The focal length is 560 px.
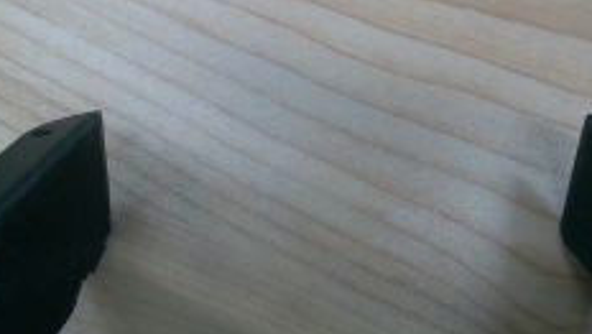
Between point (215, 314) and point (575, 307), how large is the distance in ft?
0.203

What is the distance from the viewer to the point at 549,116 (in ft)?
0.370

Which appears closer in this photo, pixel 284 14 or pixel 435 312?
pixel 435 312

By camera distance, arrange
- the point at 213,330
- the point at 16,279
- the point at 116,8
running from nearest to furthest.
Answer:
1. the point at 16,279
2. the point at 213,330
3. the point at 116,8

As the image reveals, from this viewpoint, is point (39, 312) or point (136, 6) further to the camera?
point (136, 6)

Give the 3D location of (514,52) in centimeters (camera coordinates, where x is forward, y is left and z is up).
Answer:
(11.8, -4.7, 2.5)

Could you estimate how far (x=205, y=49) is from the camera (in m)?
0.117

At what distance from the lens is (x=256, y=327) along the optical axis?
9.7 centimetres

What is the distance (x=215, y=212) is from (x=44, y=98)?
0.044 metres

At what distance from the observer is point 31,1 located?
0.121 metres

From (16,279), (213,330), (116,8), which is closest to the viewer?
(16,279)

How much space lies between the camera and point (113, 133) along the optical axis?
110mm

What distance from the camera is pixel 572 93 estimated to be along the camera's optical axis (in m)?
0.115

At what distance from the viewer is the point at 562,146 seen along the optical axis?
11.0 centimetres

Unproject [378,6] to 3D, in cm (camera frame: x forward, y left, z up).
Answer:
(12.2, -1.9, 3.6)

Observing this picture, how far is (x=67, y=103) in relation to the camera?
0.112 m

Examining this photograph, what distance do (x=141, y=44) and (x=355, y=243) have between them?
0.202 ft

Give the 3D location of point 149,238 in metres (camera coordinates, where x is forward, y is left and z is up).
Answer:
(0.102, 0.027, -0.013)

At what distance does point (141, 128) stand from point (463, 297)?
0.068 meters

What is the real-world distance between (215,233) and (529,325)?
57 mm

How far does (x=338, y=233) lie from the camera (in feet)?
0.338

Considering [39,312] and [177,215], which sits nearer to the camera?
[39,312]

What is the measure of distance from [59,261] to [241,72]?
56 mm
